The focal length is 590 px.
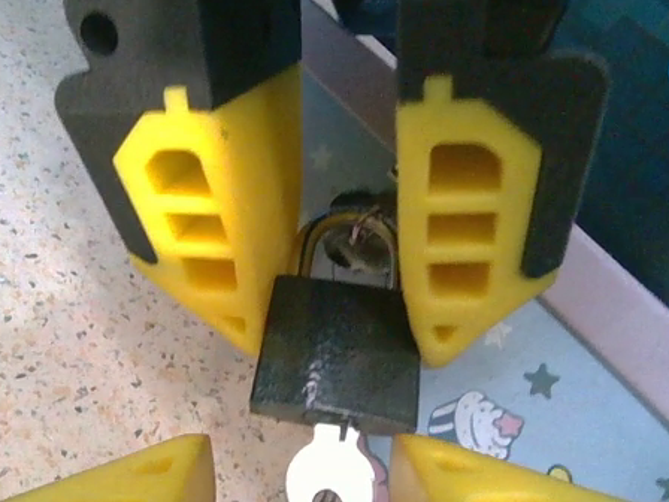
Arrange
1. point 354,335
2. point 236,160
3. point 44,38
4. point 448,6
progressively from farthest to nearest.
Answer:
point 44,38 > point 354,335 > point 236,160 > point 448,6

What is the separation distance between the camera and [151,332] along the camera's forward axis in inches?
7.96

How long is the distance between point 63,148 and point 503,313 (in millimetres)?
207

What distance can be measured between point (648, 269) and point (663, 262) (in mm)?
15

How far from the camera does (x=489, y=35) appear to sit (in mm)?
73

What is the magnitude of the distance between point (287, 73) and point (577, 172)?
5.6cm

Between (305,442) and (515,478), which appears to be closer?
(515,478)

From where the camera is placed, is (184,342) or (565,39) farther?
(565,39)

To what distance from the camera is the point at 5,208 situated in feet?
0.665

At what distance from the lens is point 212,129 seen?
8.5 centimetres

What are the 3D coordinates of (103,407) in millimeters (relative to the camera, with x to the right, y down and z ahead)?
(-70, 47, 172)

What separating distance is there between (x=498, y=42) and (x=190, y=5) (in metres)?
0.040

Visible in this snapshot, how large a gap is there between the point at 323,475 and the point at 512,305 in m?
0.046

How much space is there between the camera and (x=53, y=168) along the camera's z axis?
231mm

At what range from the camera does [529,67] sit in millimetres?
72

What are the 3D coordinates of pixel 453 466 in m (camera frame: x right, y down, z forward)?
(0.016, 0.029, 0.080)

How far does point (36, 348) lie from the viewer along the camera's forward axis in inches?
6.77

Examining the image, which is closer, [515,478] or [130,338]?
[515,478]

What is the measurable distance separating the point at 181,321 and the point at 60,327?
44 millimetres

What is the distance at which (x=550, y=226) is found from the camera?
90 millimetres

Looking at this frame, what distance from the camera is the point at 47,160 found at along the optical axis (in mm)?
232

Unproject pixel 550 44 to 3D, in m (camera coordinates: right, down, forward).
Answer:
(0.026, -0.025, 0.073)

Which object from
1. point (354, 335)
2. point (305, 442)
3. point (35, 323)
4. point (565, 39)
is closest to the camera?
point (354, 335)
